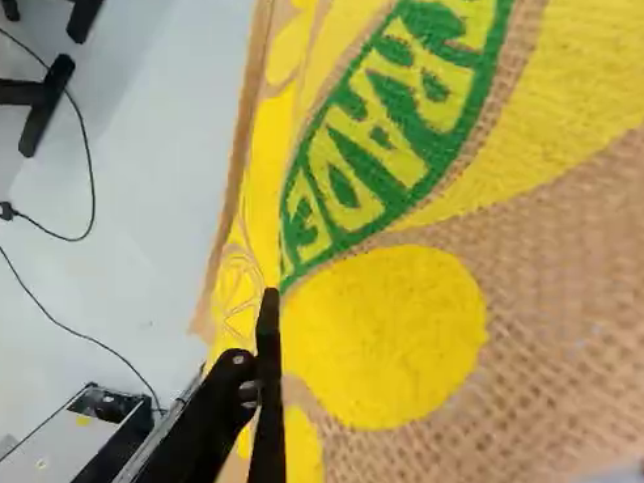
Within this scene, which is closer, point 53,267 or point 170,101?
point 170,101

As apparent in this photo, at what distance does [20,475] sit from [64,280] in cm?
89.6

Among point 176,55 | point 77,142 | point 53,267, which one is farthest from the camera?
point 53,267

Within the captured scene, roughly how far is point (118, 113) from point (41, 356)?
166.9 centimetres

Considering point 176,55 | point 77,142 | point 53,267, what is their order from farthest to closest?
point 53,267 → point 77,142 → point 176,55

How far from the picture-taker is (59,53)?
4.082 ft

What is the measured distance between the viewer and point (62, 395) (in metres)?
1.977

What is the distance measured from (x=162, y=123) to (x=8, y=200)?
1.084 metres

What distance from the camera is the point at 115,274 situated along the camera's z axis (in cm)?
156.3

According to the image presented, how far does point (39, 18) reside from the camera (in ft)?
3.975

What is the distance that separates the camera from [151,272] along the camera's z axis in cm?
151.7

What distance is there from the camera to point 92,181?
141.7 cm

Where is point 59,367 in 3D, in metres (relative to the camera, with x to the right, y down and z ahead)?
(-1.641, 0.786, 1.888)

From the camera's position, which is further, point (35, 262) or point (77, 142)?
point (35, 262)

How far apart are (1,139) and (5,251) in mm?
650

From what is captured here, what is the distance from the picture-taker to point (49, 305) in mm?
1729

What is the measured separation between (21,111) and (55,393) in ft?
5.755

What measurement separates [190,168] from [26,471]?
5.169 ft

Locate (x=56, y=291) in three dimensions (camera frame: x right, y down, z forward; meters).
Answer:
(-1.490, 0.280, 1.682)

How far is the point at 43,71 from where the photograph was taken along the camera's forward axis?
1268 millimetres

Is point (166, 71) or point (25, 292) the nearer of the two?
point (166, 71)

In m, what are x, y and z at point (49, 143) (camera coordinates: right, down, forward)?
(-1.314, -0.472, 1.399)

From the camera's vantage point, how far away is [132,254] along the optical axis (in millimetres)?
1502
